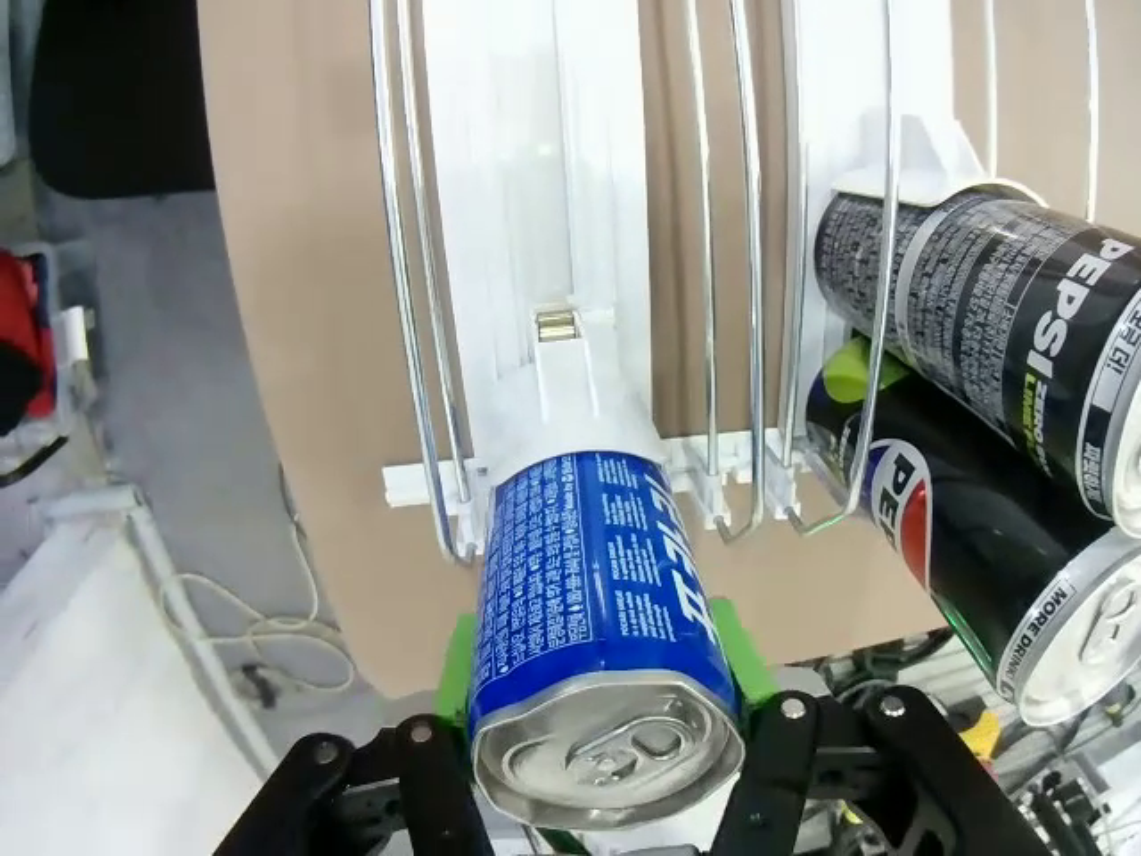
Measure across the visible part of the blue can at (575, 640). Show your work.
Actual size ≈ 4.6 cm
Endpoints: (475, 653), (714, 623)
Apparent size = √((714 − 475)² + (653 − 623)²) = 241 px
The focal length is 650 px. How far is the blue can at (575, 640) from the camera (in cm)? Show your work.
Distance from the camera = focal length × actual size ÷ apparent size = 650 × 4.6 ÷ 241 = 12.4 cm
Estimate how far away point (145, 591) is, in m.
1.242
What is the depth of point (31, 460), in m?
1.032
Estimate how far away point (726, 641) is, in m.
0.125
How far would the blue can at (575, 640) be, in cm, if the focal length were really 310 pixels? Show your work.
Distance from the camera = focal length × actual size ÷ apparent size = 310 × 4.6 ÷ 241 = 5.9 cm
